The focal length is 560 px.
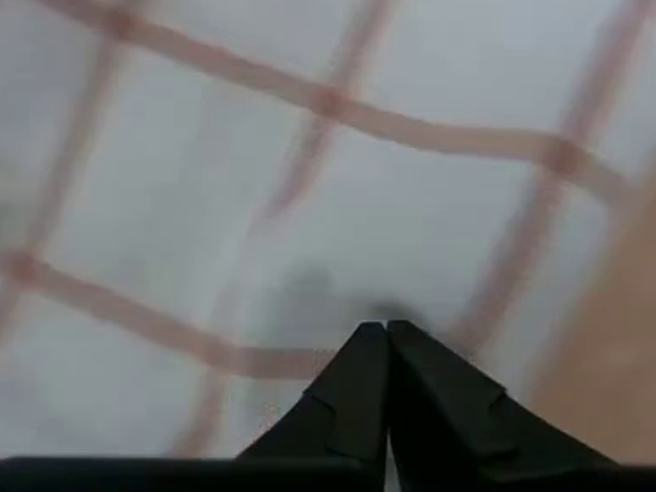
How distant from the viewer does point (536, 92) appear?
0.126 m

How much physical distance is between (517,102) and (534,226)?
28 millimetres

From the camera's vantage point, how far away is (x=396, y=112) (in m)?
0.129

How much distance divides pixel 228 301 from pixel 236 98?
48 mm

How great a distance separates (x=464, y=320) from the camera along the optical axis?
0.410 ft

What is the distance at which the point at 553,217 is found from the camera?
0.125 metres

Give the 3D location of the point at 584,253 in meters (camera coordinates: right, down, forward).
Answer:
(0.057, 0.002, 0.124)

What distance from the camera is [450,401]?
0.230 feet

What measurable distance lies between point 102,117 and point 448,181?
0.084 meters

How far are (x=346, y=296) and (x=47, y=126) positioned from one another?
85 mm

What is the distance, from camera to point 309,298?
0.418 ft

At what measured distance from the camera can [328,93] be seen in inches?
5.14

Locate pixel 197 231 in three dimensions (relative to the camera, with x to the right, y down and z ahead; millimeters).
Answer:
(-31, -3, 132)

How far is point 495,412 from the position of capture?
6.8cm

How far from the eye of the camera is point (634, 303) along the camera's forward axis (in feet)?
0.405

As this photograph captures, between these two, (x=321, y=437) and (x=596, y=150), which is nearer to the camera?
(x=321, y=437)

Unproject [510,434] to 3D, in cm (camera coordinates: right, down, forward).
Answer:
(2.0, 2.1, 6.2)

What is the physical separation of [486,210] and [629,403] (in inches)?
2.07

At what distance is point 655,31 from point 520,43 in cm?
2.9

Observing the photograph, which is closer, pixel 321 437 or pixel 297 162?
pixel 321 437

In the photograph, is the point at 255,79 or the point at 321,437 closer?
the point at 321,437
